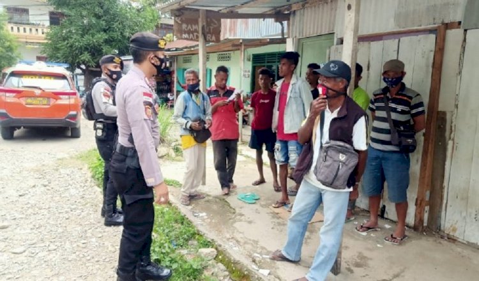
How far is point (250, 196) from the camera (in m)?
5.055
